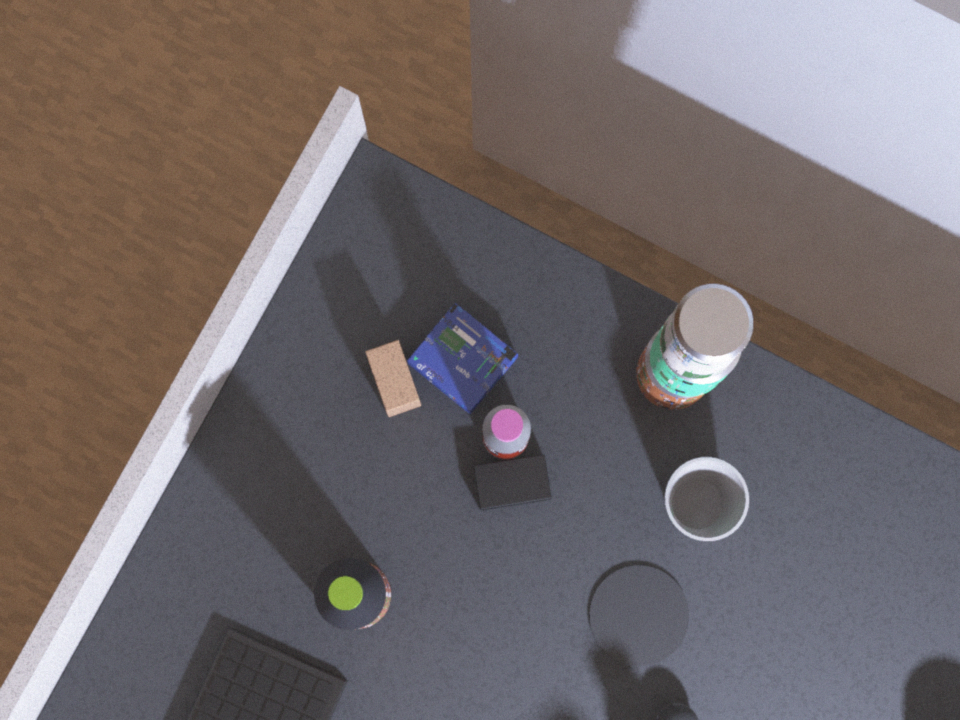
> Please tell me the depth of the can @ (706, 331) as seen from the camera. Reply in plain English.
From the lens, the can @ (706, 331) is about 1.53 m away.
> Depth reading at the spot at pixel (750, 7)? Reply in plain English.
From where the picture was taken, the spot at pixel (750, 7) is about 1.74 m away.
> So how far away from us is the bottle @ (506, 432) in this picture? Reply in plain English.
The depth of the bottle @ (506, 432) is 1.73 m.
